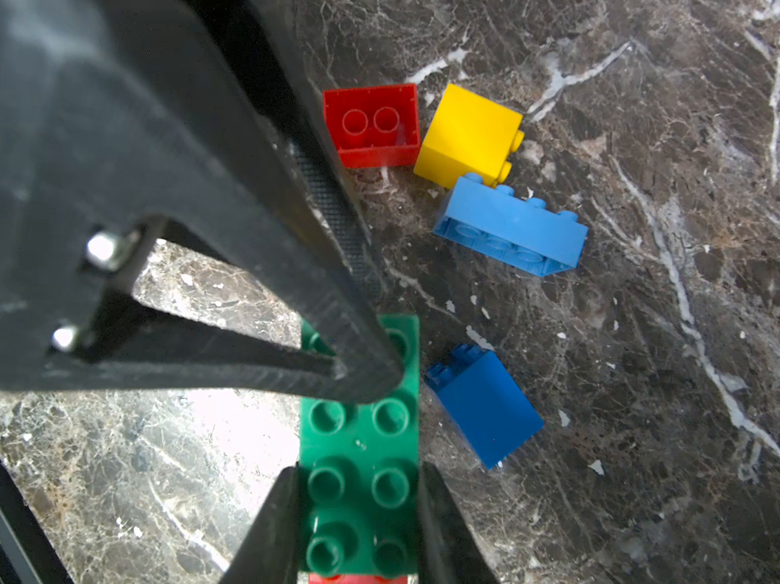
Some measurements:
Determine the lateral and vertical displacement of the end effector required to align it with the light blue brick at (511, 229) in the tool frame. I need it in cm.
Right 7.2 cm and up 4.0 cm
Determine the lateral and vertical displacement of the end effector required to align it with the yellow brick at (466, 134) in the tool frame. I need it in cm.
Right 5.3 cm and up 7.7 cm
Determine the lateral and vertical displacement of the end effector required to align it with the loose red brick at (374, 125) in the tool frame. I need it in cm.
Right 1.0 cm and up 7.9 cm
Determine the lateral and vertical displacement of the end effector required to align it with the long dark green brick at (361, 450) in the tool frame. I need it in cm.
Right 0.2 cm and up 1.3 cm
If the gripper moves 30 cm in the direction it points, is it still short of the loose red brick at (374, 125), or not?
No
